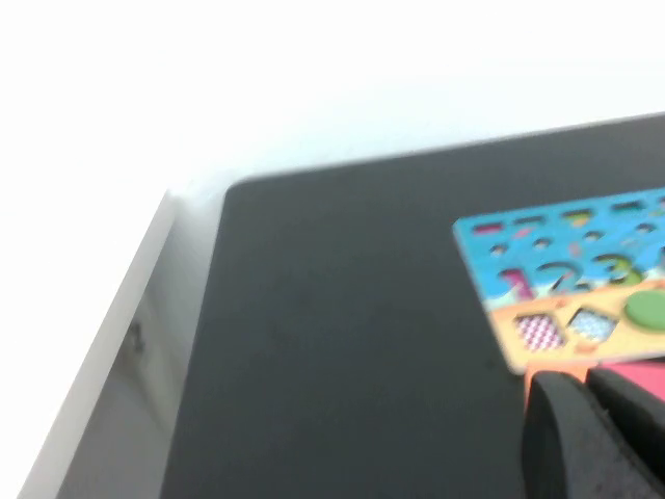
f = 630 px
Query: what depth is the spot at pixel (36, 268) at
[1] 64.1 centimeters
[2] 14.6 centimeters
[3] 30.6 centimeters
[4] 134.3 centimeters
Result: 1
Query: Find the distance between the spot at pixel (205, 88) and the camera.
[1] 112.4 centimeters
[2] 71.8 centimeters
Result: 2
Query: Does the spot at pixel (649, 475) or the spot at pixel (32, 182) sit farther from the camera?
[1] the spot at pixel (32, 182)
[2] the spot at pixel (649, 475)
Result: 1
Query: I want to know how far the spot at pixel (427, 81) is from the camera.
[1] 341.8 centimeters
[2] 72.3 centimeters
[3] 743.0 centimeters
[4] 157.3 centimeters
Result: 2
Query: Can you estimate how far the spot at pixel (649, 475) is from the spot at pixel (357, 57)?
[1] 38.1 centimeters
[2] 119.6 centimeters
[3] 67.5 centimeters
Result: 3
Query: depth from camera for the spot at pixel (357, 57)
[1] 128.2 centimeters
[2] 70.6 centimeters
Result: 2
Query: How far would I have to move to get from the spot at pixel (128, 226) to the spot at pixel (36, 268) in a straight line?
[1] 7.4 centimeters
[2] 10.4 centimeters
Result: 2
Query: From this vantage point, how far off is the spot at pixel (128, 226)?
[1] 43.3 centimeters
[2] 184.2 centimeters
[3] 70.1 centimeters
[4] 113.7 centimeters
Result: 3
